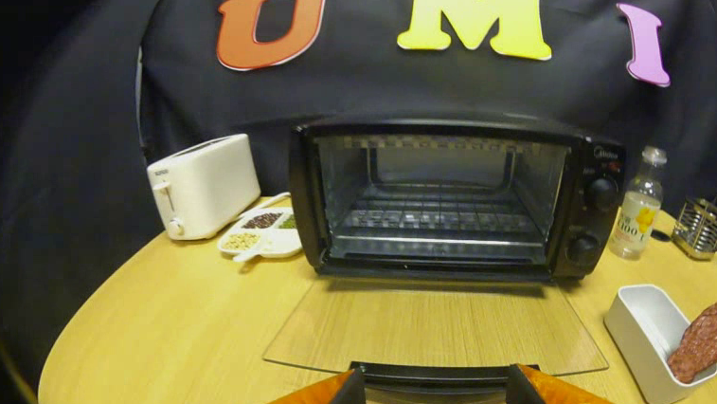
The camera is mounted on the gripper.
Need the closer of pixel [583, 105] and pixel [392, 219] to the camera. Pixel [392, 219].
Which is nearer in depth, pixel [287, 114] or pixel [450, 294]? Pixel [450, 294].
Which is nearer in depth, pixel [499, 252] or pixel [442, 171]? Pixel [499, 252].
